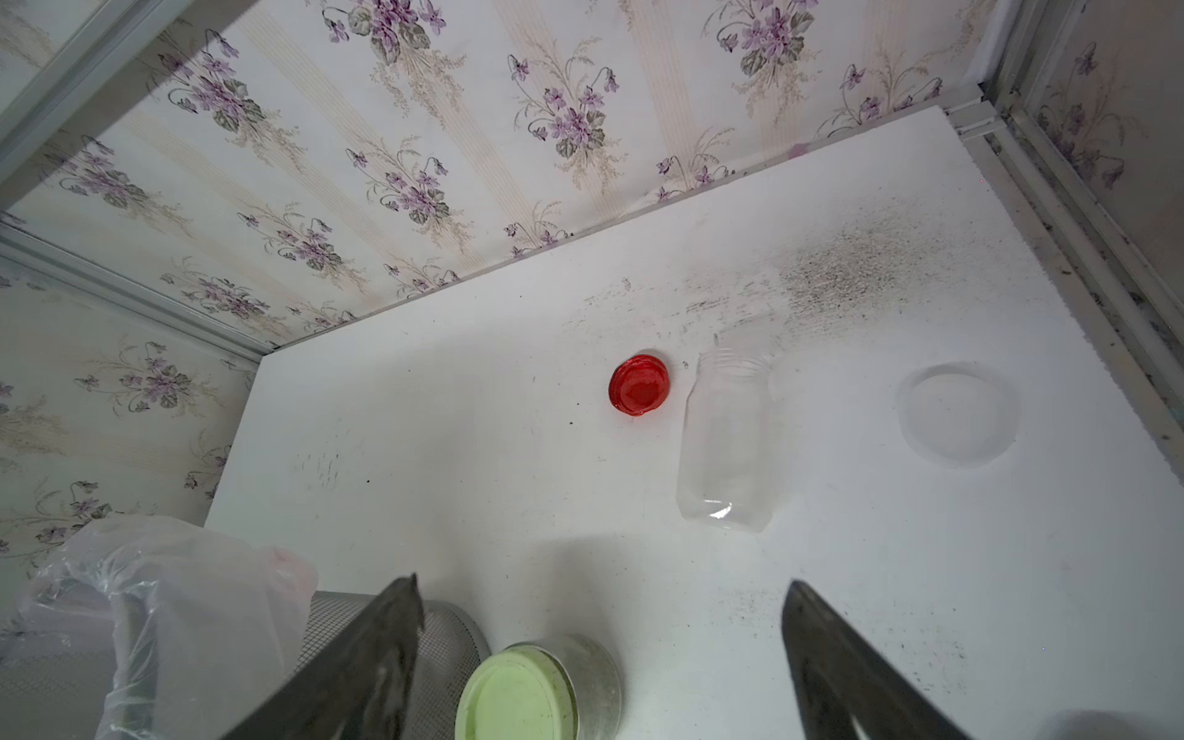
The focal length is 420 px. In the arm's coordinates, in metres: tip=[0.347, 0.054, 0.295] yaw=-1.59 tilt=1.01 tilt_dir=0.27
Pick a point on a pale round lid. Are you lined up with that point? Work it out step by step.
Pale round lid: at (959, 414)
Going straight down, the gripper lands at: (746, 603)
Gap right in the image ≈ 0.176 m
Gap up in the image ≈ 0.122 m
Image right, in the arm's axes = (cos(yaw), sin(yaw)) = (cos(-1.59), sin(-1.59)) = (-0.019, -1.000)
Image up, in the arm's axes = (-sin(yaw), cos(yaw)) = (1.000, -0.019)
Move = gap right × image right + gap up × image up = 0.176 × (-0.019, -1.000) + 0.122 × (1.000, -0.019) = (0.119, -0.178) m
Target = tip + move = (0.347, 0.054) + (0.119, -0.178) = (0.466, -0.124) m
Length of the move = √(0.119² + (-0.178)²) = 0.214 m
Lined up (within 0.02 m)? 0.214 ≥ 0.02, so no
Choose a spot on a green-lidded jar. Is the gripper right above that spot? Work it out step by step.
Green-lidded jar: at (531, 692)
Going straight down, the gripper lands at: (746, 603)
Gap right in the image ≈ -0.131 m
Gap up in the image ≈ -0.050 m
Image right, in the arm's axes = (cos(yaw), sin(yaw)) = (cos(-1.59), sin(-1.59)) = (-0.019, -1.000)
Image up, in the arm's axes = (-sin(yaw), cos(yaw)) = (1.000, -0.019)
Move = gap right × image right + gap up × image up = -0.131 × (-0.019, -1.000) + (-0.050) × (1.000, -0.019) = (-0.048, 0.132) m
Target = tip + move = (0.347, 0.054) + (-0.048, 0.132) = (0.299, 0.186) m
Length of the move = √((-0.048)² + 0.132²) = 0.140 m
Lined up (within 0.02 m)? 0.140 ≥ 0.02, so no
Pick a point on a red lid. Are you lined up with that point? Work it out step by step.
Red lid: at (639, 385)
Going straight down, the gripper lands at: (746, 603)
Gap right in the image ≈ -0.080 m
Gap up in the image ≈ 0.191 m
Image right, in the arm's axes = (cos(yaw), sin(yaw)) = (cos(-1.59), sin(-1.59)) = (-0.019, -1.000)
Image up, in the arm's axes = (-sin(yaw), cos(yaw)) = (1.000, -0.019)
Move = gap right × image right + gap up × image up = -0.080 × (-0.019, -1.000) + 0.191 × (1.000, -0.019) = (0.193, 0.076) m
Target = tip + move = (0.347, 0.054) + (0.193, 0.076) = (0.540, 0.130) m
Length of the move = √(0.193² + 0.076²) = 0.207 m
Lined up (within 0.02 m)? 0.207 ≥ 0.02, so no
